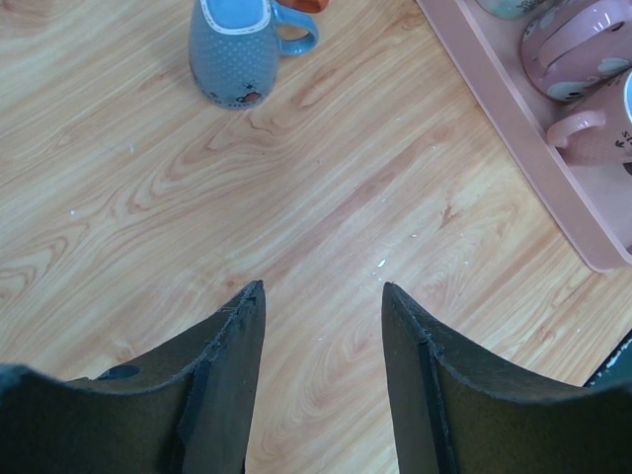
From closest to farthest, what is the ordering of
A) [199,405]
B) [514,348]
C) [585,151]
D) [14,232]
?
[199,405]
[14,232]
[585,151]
[514,348]

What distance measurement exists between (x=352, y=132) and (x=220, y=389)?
0.313m

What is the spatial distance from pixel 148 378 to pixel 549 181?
394 millimetres

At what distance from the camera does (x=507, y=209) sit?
0.388 m

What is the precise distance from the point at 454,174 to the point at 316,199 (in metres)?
0.130

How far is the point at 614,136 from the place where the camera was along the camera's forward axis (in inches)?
12.15

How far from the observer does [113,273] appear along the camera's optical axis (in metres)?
0.321

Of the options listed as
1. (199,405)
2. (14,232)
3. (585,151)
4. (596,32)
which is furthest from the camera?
(585,151)

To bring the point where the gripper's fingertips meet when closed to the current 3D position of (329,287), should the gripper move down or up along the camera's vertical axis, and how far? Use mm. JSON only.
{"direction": "down", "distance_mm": 23}

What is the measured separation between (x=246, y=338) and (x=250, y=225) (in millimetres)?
241

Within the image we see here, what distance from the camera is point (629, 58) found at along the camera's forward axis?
1.009 ft

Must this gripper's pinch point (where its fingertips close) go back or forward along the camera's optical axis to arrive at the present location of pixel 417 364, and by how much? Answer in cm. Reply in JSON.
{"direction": "back", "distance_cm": 5.8}

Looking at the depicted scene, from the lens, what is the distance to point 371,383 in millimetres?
349

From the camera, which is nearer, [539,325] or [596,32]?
[596,32]

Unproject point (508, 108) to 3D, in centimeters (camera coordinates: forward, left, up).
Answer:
(37.0, -16.9, 11.3)

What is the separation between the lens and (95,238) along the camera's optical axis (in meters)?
0.321

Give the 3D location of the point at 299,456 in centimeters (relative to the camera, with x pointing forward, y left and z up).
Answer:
(33.2, 1.3, -17.2)

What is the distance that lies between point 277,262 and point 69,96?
0.203 metres

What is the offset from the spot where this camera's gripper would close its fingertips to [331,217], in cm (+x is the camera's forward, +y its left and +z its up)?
(20.8, -1.1, 3.5)

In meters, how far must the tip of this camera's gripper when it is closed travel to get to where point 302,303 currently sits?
0.199

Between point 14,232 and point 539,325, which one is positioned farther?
point 539,325

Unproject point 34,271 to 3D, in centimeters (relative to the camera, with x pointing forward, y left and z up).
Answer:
(31.2, 20.4, -2.5)

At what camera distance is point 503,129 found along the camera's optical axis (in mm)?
387

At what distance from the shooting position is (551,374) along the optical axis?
0.379 m

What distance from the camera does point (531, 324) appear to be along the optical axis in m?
0.380

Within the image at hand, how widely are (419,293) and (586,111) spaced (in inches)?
7.44

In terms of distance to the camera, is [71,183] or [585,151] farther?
[585,151]
